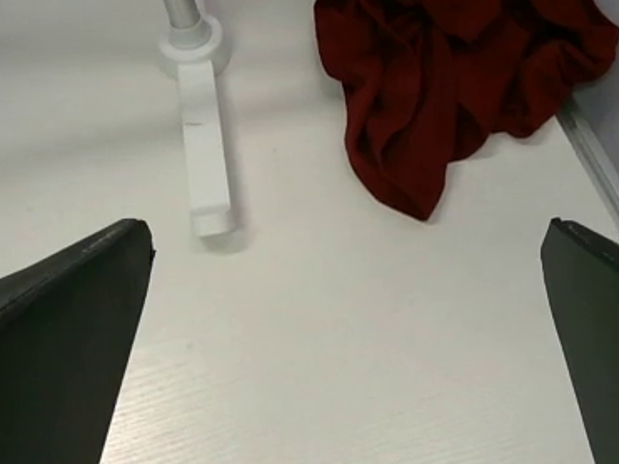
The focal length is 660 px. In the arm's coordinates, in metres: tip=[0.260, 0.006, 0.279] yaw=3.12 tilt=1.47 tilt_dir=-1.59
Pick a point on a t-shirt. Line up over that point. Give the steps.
T-shirt: pixel (457, 30)
Spot straight below the gripper: (337, 462)
Gap right in the picture: about 0.096 m
Gap up in the picture: about 0.321 m
Picture right, in the arm's axes = (cos(yaw), sin(yaw)) = (cos(3.12), sin(3.12)) = (-1.000, 0.022)
Picture up, in the arm's axes = (-sin(yaw), cos(yaw)) = (-0.022, -1.000)
Move = gap right * picture right + gap up * picture up = 0.096 * (-1.000, 0.022) + 0.321 * (-0.022, -1.000) = (-0.103, -0.319) m
Target = tip + move = (0.260, 0.006) + (-0.103, -0.319) = (0.157, -0.313) m
Length of the move = sqrt((-0.103)^2 + (-0.319)^2) = 0.335 m
Lined up to begin with (within 0.02 m)? 0.335 >= 0.02, so no
